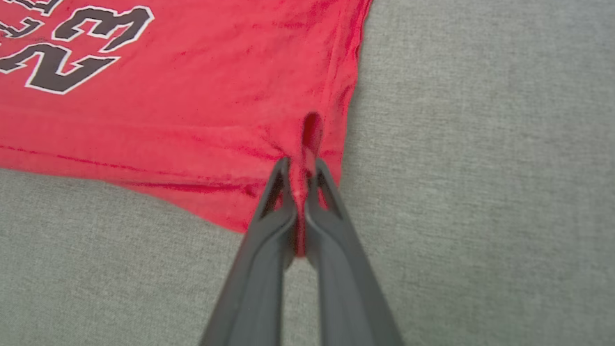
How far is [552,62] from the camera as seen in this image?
7.15 inches

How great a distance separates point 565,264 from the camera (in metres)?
0.155

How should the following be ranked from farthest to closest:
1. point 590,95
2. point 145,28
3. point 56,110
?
1. point 145,28
2. point 56,110
3. point 590,95

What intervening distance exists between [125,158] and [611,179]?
246mm

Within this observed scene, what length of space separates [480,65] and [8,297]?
30.9cm

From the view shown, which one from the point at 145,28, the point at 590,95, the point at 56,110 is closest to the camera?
the point at 590,95

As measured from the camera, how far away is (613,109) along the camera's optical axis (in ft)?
0.557

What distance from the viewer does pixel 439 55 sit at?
0.191 m

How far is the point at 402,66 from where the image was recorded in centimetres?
19.2

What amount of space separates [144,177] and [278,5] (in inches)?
5.41

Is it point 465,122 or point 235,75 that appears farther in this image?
point 235,75

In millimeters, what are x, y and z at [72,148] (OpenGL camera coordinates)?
(-136, 14, -188)

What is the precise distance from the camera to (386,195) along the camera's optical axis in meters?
0.173

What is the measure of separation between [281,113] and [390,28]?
8.7cm

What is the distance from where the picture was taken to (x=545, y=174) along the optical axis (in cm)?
16.6

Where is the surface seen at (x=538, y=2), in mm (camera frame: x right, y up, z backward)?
(138, 102, -196)

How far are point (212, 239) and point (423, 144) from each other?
4.79 inches

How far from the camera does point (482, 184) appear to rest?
0.552 ft

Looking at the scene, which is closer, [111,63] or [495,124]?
[495,124]

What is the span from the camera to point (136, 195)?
0.642ft

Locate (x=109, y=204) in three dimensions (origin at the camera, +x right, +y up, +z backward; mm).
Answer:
(-118, -19, -198)

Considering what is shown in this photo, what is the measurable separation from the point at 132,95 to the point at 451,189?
7.45 inches

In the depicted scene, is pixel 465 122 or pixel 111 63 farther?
pixel 111 63
